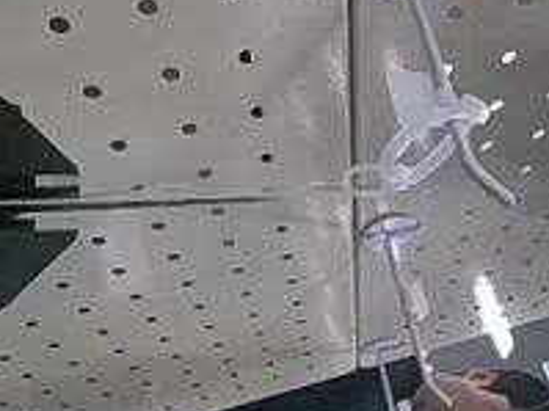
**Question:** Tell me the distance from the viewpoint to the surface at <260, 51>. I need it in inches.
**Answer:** approx. 8.8 inches

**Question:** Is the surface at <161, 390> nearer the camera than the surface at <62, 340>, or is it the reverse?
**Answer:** the surface at <62, 340>

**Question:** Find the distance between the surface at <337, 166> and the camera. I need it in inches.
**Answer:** approx. 11.2 inches

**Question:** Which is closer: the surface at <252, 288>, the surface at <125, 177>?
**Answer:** the surface at <125, 177>

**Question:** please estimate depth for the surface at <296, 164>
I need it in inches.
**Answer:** approx. 10.9 inches

